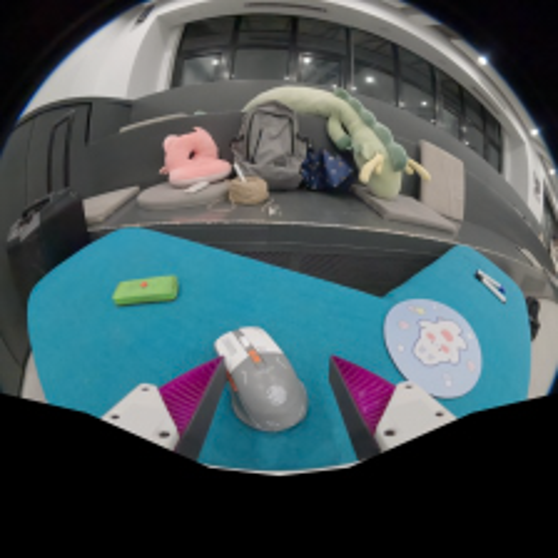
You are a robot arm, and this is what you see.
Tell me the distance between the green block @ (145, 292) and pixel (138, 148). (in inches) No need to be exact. The distance separating the green block @ (145, 292) and pixel (138, 148) is roughly 43 inches.
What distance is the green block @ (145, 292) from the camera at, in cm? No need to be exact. The distance from the camera to the green block @ (145, 292) is 28 centimetres.
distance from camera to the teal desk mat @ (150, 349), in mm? The teal desk mat @ (150, 349) has a depth from the camera of 223 millimetres.
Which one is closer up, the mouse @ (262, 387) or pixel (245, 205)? Of the two, the mouse @ (262, 387) and pixel (245, 205), the one nearest the camera is the mouse @ (262, 387).
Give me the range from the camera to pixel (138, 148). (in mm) Seen from the camera, pixel (138, 148) lies at a depth of 836 millimetres.
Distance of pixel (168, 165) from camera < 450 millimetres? No.
